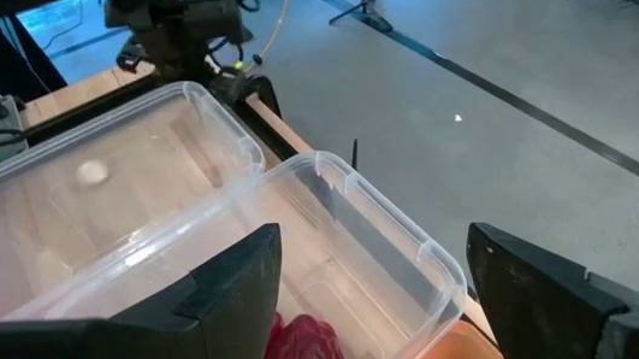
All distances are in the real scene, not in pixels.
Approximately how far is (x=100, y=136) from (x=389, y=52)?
80.71 inches

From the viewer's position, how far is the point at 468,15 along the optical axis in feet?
7.930

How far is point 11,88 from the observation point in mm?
845

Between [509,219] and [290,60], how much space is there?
1.506 m

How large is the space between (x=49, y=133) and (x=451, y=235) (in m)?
1.248

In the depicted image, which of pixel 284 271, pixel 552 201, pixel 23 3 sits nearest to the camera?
pixel 284 271

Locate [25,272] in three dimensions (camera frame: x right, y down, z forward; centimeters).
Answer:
(-35.6, 11.3, 49.7)

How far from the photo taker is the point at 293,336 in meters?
0.335

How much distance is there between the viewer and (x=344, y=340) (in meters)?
0.390

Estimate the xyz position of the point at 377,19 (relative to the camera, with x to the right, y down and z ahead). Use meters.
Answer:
(0.373, -1.022, 2.461)

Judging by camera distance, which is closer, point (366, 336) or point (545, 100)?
point (366, 336)

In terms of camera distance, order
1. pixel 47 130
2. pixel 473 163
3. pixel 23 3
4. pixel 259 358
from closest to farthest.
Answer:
pixel 259 358 < pixel 47 130 < pixel 23 3 < pixel 473 163

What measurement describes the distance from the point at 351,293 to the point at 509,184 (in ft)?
4.440

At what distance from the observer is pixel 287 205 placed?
50.6 centimetres

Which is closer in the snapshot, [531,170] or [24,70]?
[24,70]

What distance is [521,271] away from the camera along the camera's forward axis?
0.077 m

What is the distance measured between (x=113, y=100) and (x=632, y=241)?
1.636m

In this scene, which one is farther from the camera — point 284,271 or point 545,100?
point 545,100

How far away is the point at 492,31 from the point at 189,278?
102.56 inches

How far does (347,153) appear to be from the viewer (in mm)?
1773

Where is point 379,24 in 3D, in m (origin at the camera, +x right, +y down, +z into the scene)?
(0.384, -0.980, 2.433)

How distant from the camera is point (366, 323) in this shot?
396 millimetres

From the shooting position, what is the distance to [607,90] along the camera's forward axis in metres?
1.827
